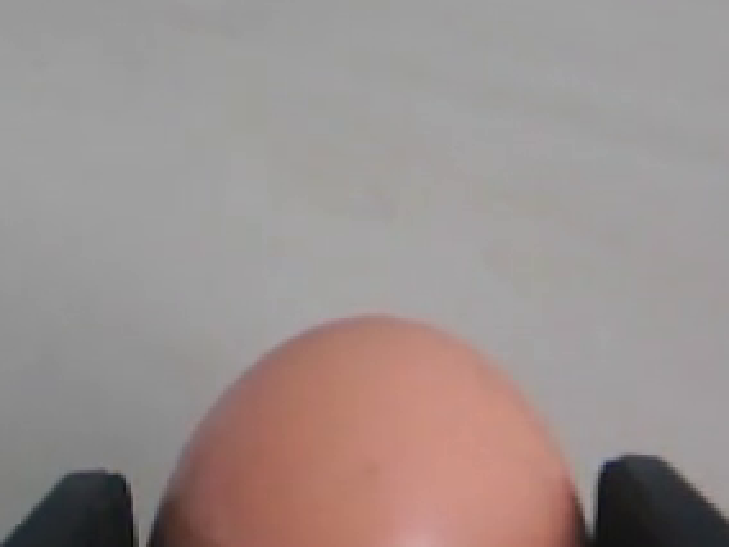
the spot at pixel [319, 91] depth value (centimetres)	37.0
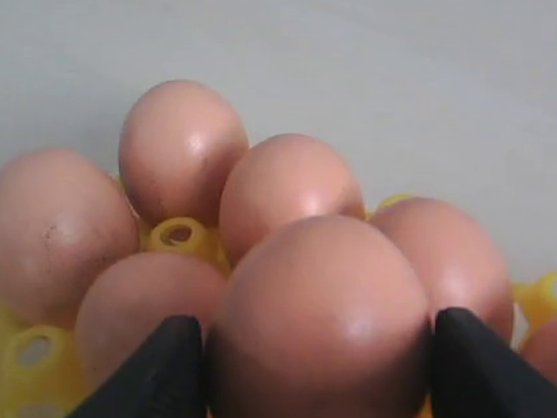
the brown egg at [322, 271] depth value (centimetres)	10.6
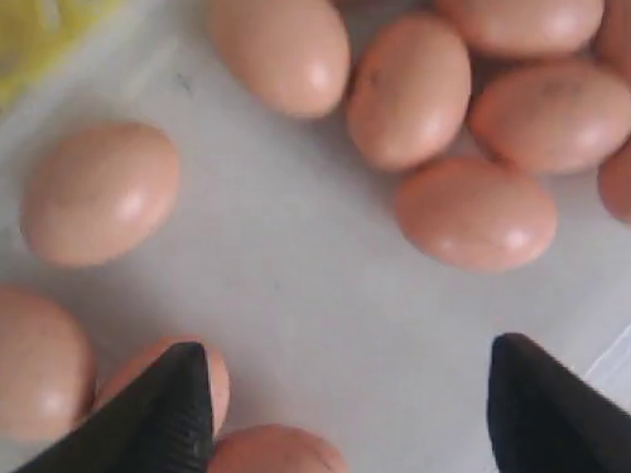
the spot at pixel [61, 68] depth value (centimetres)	20.6
